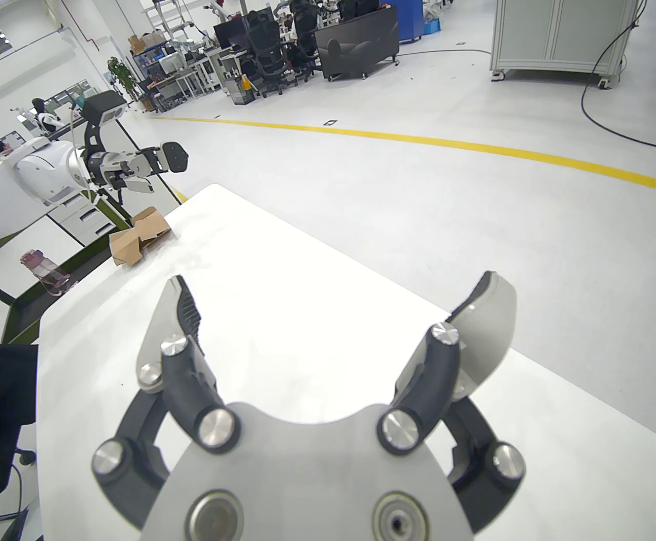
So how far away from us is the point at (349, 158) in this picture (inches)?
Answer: 73.5 in
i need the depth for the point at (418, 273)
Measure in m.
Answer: 1.074 m
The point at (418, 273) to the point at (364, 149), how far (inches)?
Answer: 48.3 in
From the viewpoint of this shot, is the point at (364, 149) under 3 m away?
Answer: yes
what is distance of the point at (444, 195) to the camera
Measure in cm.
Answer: 134.7 cm
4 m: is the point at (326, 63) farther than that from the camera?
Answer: no
